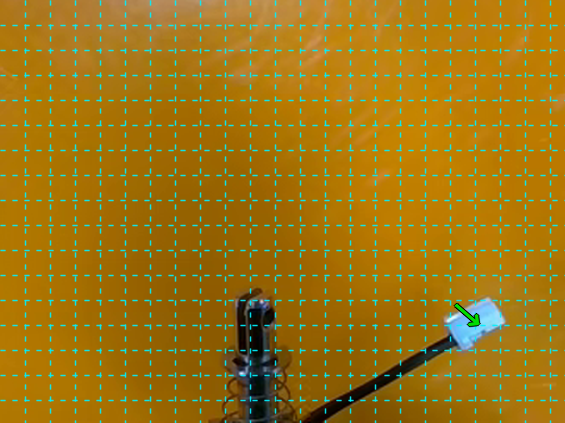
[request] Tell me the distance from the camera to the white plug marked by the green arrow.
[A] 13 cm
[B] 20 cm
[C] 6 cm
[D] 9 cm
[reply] [A]
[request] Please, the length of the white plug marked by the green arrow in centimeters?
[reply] 1 cm
